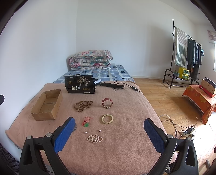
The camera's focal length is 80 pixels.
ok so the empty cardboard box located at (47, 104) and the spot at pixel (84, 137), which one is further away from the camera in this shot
I'd go with the empty cardboard box located at (47, 104).
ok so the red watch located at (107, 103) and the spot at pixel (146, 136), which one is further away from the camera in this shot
I'd go with the red watch located at (107, 103).
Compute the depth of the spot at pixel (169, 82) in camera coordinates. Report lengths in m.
Somewhere near 1.757 m.
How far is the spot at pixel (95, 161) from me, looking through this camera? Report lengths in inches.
8.6 in.
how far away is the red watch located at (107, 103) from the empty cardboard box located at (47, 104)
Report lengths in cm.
Just about 43.3 cm.
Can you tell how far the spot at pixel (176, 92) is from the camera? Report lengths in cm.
The camera is 133.3 cm from the spot at pixel (176, 92).
